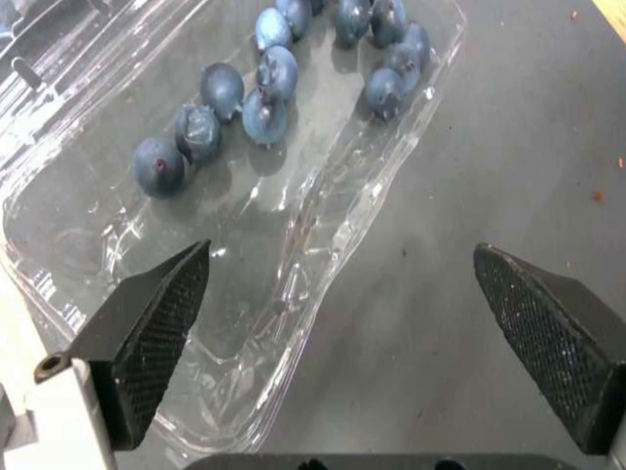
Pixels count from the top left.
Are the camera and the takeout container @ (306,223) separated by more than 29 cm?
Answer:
no
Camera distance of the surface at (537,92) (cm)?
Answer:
about 21.1 cm
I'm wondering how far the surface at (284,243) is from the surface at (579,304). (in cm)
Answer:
about 10.3 cm
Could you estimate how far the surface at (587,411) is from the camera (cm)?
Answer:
about 7.2 cm
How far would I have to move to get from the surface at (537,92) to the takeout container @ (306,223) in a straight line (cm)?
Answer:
about 17.8 cm
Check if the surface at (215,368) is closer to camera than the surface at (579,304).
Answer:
no
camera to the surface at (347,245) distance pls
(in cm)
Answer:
about 15.0 cm
